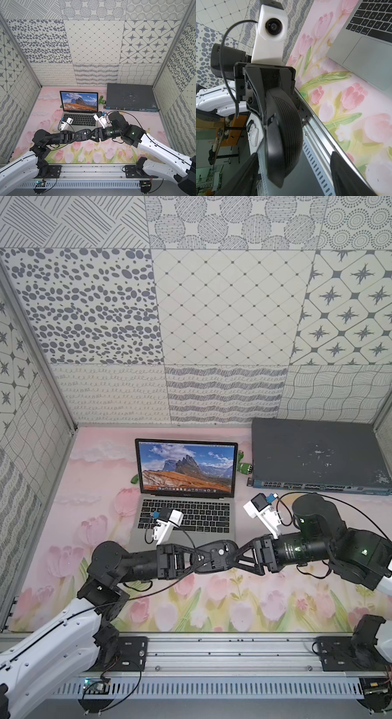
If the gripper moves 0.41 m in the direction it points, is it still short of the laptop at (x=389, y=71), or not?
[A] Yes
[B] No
B
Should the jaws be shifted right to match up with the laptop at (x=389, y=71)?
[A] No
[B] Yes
B
